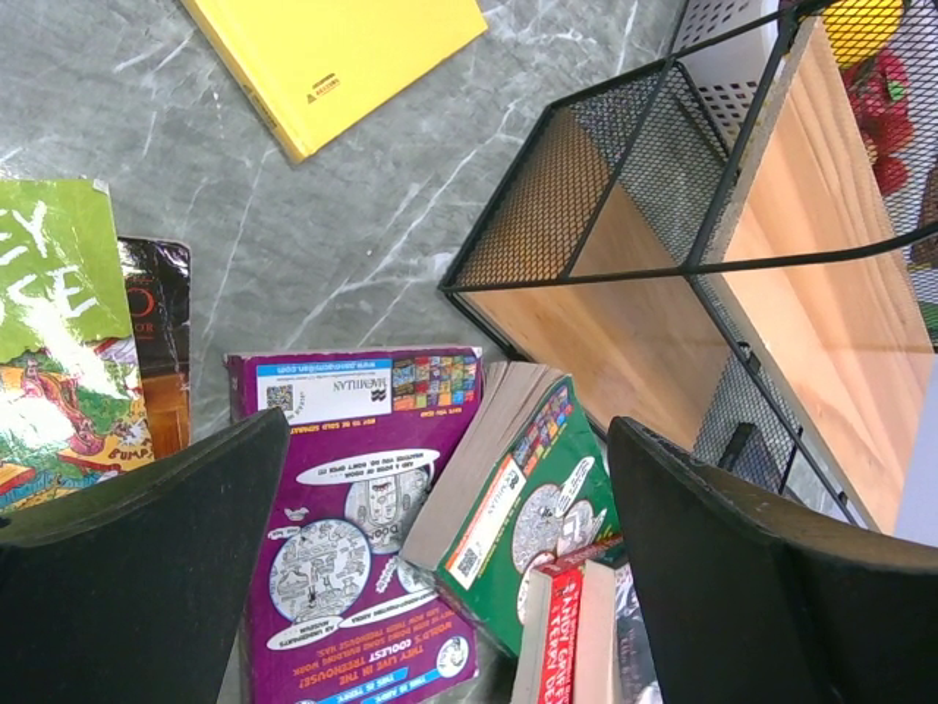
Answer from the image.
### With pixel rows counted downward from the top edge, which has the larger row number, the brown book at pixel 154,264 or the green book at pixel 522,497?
The green book

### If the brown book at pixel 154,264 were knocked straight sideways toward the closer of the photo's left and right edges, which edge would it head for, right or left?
Left

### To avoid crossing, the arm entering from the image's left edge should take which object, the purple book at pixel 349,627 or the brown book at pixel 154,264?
The brown book

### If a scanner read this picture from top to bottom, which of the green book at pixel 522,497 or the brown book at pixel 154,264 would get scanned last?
The green book

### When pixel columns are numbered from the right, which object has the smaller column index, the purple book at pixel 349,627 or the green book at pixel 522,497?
The green book

